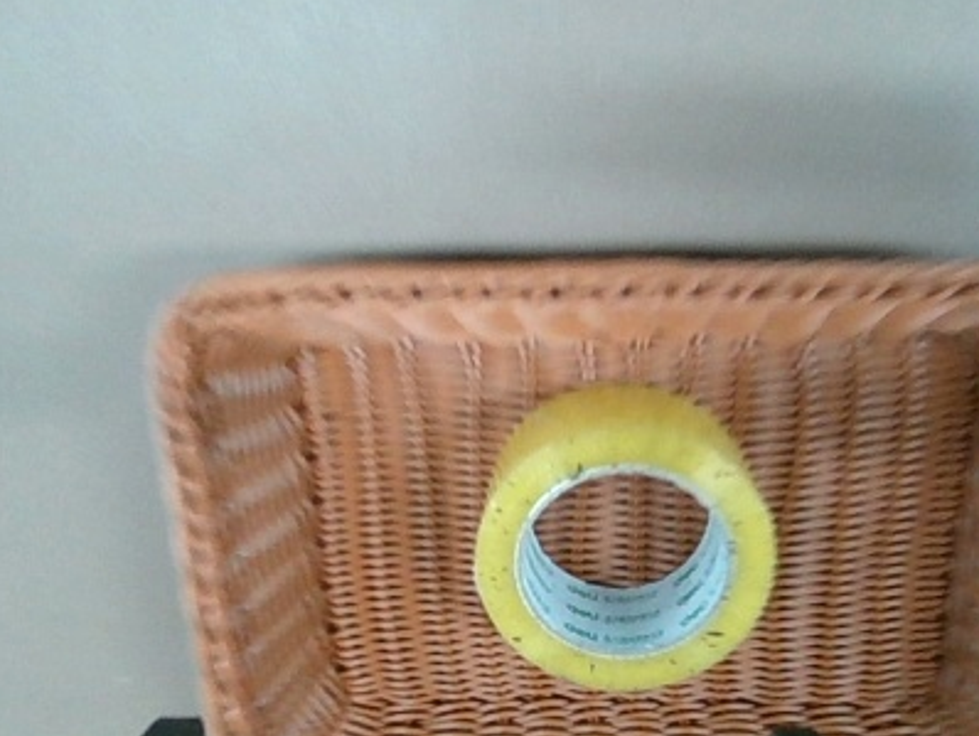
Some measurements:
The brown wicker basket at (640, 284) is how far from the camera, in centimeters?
Around 31.1 centimeters.

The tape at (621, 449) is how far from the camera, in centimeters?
Around 34.3 centimeters.

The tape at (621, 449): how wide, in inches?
Around 4.4 inches.

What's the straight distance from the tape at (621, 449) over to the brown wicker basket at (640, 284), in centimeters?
Around 6.4 centimeters.

